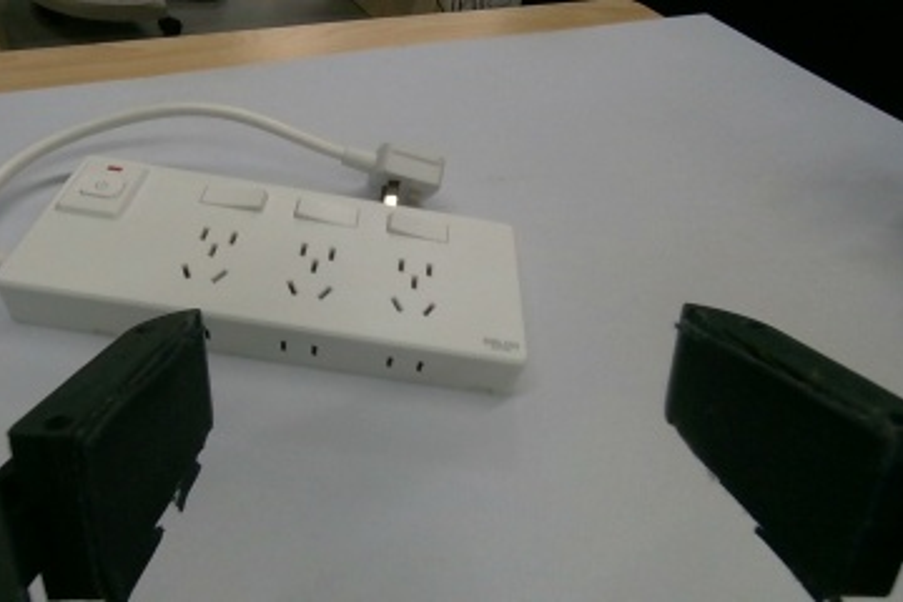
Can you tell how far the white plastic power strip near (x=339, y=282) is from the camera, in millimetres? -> That's 233 millimetres.
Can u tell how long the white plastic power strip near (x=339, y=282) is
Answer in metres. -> I'd guess 0.212 metres.
